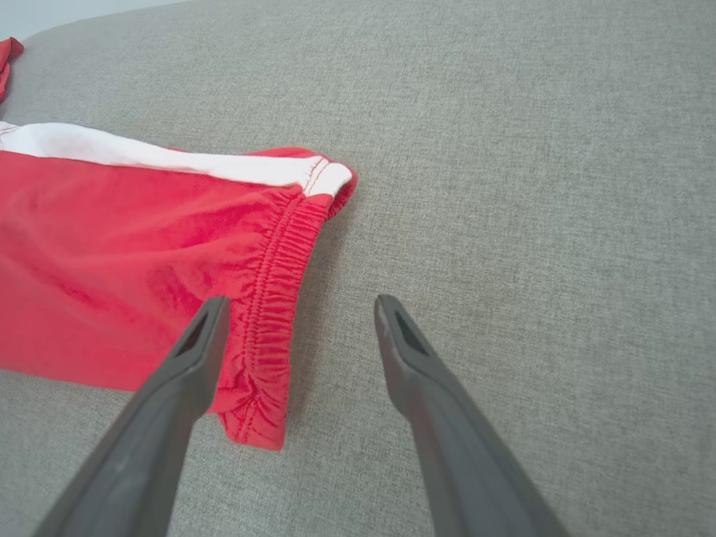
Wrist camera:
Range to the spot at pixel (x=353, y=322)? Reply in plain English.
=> Approximately 15.5cm.
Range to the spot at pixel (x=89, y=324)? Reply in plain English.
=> Approximately 17.1cm.
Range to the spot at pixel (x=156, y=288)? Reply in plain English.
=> Approximately 15.9cm.
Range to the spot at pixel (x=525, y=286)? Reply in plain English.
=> Approximately 15.0cm.
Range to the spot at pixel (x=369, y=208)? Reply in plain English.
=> Approximately 17.4cm.
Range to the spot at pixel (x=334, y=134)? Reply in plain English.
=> Approximately 19.8cm.
